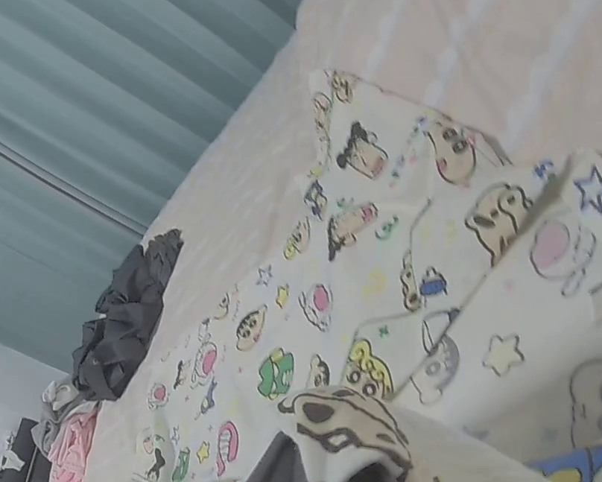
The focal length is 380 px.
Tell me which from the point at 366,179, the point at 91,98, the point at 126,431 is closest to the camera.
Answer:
the point at 366,179

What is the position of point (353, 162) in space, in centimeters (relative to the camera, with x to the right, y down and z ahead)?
(4.6, -6.9, 33.5)

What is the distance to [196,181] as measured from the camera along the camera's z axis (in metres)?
1.24

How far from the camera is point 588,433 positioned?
0.13 metres

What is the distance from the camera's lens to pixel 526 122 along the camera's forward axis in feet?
0.71

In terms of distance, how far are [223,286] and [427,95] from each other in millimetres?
392

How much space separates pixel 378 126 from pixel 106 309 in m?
0.88

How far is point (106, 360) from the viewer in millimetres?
738

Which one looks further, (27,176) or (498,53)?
(27,176)

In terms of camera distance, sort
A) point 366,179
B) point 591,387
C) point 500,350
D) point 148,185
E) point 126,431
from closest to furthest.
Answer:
point 591,387, point 500,350, point 366,179, point 126,431, point 148,185

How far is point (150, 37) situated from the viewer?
4.446 feet

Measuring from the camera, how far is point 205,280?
2.126 ft

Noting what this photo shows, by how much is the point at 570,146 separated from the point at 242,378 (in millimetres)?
341

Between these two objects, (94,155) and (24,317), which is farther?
(24,317)

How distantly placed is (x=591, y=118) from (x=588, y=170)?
0.113 ft

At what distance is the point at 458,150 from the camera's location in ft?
0.80

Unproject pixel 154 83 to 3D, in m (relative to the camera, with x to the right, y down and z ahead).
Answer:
(-0.610, -0.650, 1.468)

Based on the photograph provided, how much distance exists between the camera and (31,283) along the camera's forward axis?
2000 millimetres

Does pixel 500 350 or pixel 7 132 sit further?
pixel 7 132

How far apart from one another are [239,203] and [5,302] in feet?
7.45

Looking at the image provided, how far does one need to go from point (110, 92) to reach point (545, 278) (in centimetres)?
171.5

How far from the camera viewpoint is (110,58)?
1384 millimetres

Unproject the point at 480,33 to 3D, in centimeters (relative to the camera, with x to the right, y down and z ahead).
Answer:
(13.0, -15.0, 24.1)
